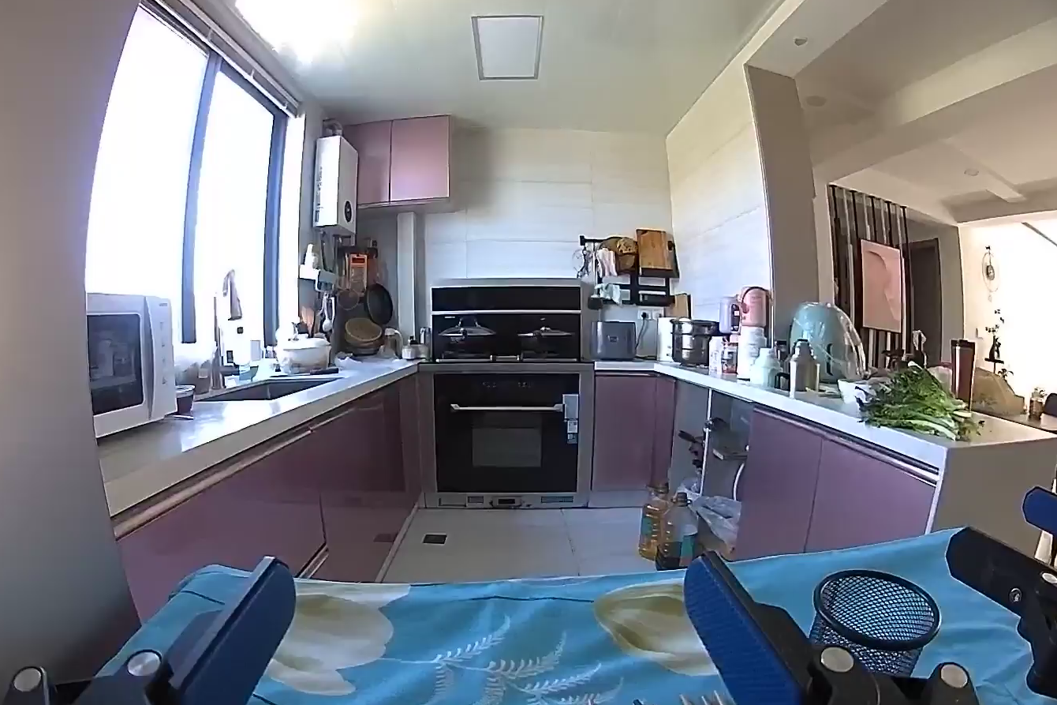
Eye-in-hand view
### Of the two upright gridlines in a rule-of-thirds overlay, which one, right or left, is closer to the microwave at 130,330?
left

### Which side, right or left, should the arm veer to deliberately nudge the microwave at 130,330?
left

